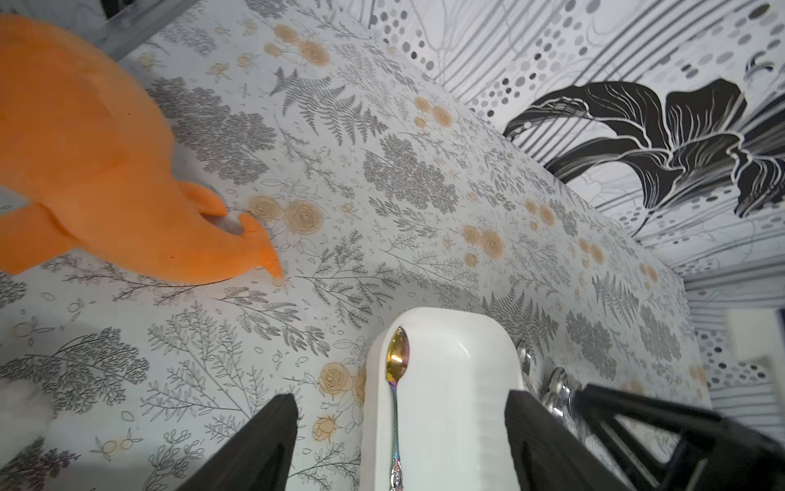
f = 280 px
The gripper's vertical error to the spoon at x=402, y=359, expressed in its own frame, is 14.2 cm down.
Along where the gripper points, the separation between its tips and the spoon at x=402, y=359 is 14.8 cm.
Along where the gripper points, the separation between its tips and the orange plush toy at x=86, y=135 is 12.3 cm.
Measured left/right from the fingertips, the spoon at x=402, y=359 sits 0.5 cm to the right.
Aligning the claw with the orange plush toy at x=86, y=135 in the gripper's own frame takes 19.6 cm to the left and 6.8 cm up.
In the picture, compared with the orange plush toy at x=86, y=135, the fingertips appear lower.
